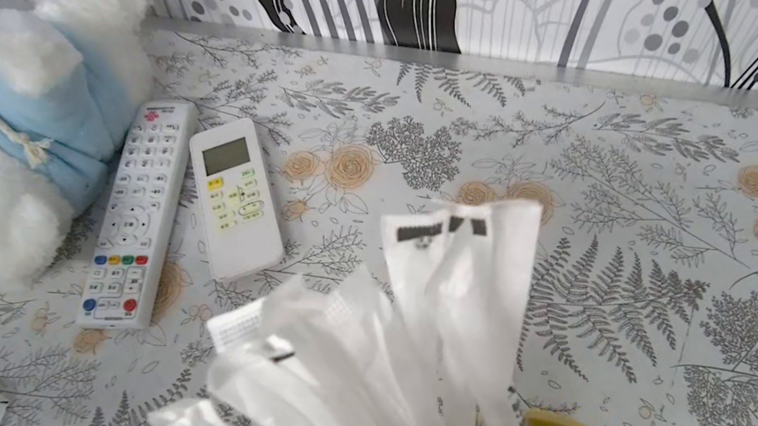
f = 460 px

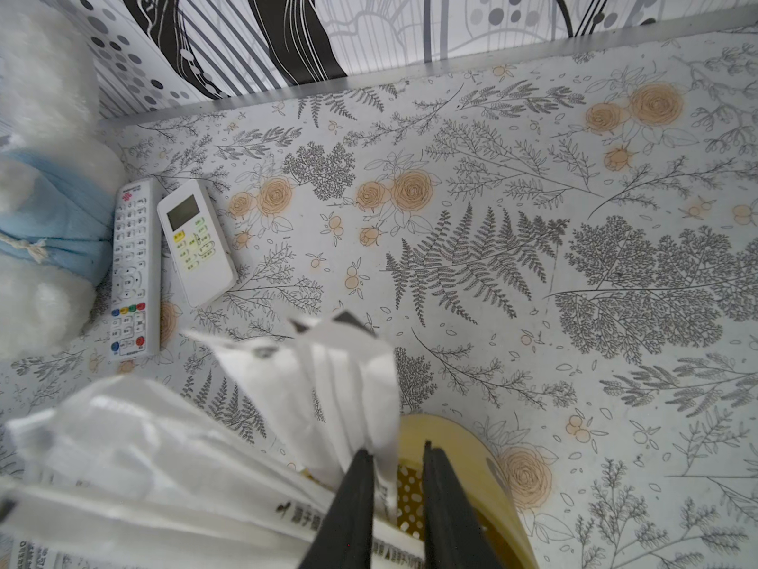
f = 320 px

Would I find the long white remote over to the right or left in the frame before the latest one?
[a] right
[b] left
b
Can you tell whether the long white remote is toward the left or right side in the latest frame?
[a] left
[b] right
a
